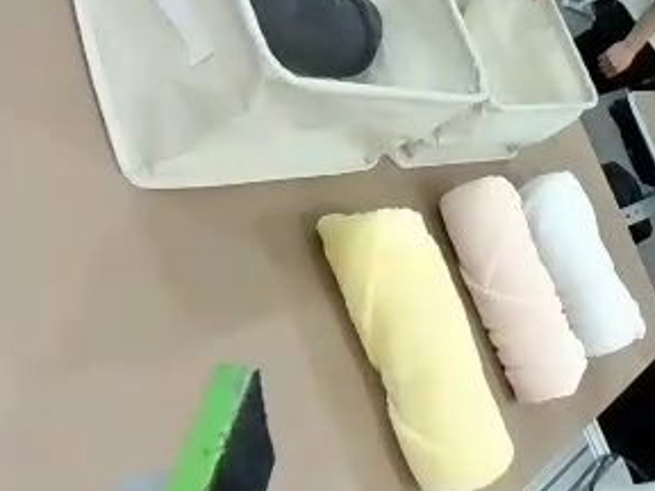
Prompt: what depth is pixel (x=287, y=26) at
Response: 57.5 centimeters

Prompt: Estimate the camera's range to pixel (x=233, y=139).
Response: 50.2 centimeters

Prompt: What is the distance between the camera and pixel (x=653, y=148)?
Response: 188.6 centimeters

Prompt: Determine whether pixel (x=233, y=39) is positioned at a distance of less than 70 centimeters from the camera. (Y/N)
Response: Y

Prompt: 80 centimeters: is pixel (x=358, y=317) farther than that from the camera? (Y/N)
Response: N

